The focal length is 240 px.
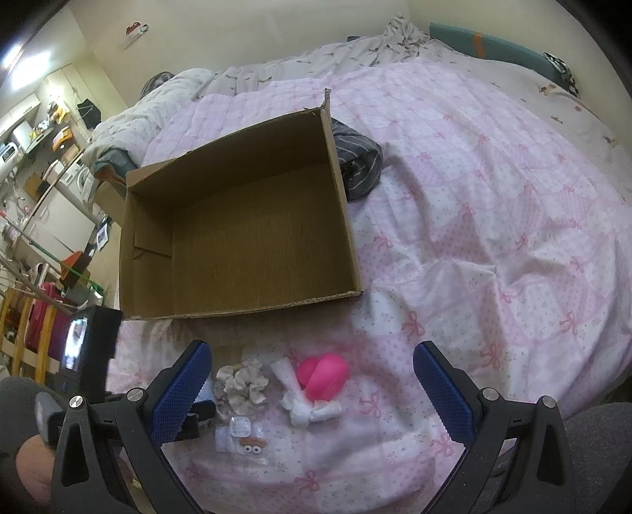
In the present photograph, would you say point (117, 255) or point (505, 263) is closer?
point (505, 263)

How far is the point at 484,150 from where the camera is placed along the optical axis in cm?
27.6

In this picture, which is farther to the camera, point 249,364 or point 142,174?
point 142,174

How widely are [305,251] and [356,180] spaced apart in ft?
0.402

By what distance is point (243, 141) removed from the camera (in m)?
0.226

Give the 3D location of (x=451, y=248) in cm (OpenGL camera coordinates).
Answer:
(15.8, 3.0, -24.7)

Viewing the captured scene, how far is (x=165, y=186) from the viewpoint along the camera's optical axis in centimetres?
27.1

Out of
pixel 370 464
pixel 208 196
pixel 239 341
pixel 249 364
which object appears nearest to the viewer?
pixel 370 464

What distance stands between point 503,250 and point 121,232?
1.534 ft

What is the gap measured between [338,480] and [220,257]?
0.296 metres

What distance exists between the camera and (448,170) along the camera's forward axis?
288 mm

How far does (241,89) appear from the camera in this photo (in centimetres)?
73.8

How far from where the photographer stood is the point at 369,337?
0.210 metres

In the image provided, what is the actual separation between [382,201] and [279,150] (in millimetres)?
150

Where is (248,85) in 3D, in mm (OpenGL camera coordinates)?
(-268, 766, -745)

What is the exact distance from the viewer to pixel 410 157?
0.315 metres

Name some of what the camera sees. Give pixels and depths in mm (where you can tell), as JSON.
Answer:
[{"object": "open brown cardboard box", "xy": [343, 221]}, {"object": "scrunchie", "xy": [243, 383], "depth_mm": 204}, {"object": "white cloth", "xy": [311, 407], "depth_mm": 186}, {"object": "pink heart", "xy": [324, 375], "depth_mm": 186}, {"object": "dark striped garment", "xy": [357, 166], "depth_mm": 302}]

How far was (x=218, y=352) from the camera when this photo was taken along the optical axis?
0.257 meters
